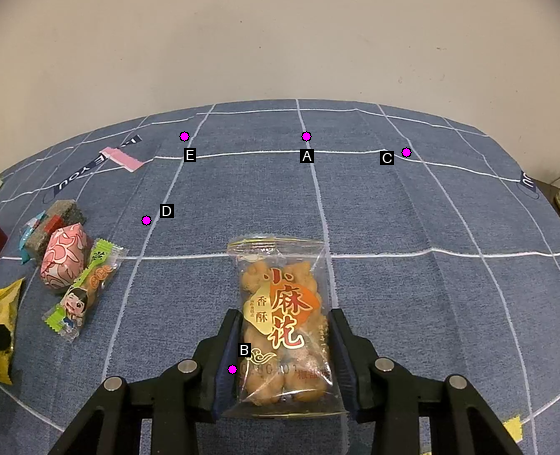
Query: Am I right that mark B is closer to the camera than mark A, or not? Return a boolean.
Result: true
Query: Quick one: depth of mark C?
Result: around 9.8 inches
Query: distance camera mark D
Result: around 7.2 inches
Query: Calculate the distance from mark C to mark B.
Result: around 10.5 inches
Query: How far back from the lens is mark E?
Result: around 11.1 inches
